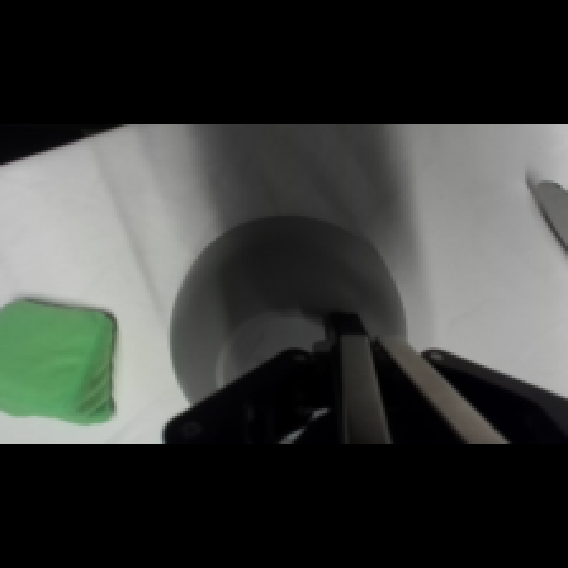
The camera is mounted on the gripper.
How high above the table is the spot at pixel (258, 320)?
Its height is 0.066 metres.
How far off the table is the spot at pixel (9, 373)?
It's 0.044 metres up.
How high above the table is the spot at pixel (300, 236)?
Its height is 0.025 metres.
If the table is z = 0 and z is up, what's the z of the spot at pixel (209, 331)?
Its height is 0.059 metres.
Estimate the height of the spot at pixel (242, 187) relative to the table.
It's 0.000 metres up.
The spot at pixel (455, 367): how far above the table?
It's 0.131 metres up.
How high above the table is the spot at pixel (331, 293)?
Its height is 0.058 metres.
